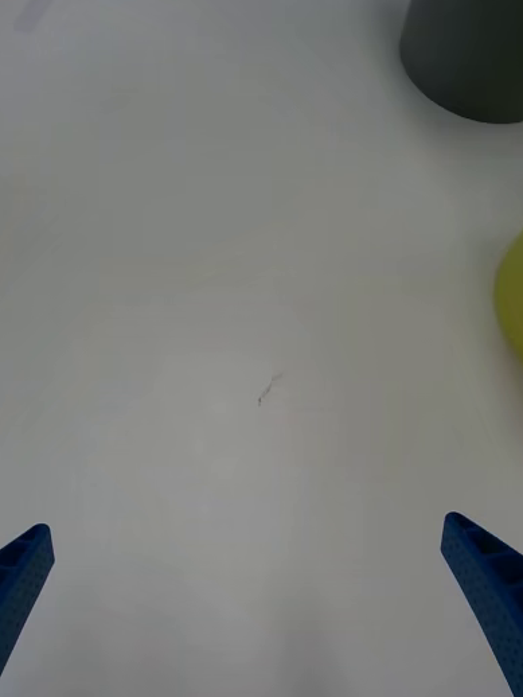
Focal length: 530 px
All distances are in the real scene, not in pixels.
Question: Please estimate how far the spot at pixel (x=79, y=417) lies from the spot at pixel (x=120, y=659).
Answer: 14cm.

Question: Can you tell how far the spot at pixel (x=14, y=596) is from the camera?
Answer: 12cm.

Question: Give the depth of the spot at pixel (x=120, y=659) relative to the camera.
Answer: 27cm.

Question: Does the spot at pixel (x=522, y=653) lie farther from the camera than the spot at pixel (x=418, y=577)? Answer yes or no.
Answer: No.

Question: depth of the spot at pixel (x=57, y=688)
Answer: 26cm.

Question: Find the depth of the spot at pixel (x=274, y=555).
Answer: 31cm.

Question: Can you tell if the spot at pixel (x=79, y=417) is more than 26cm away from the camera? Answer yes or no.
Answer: Yes.

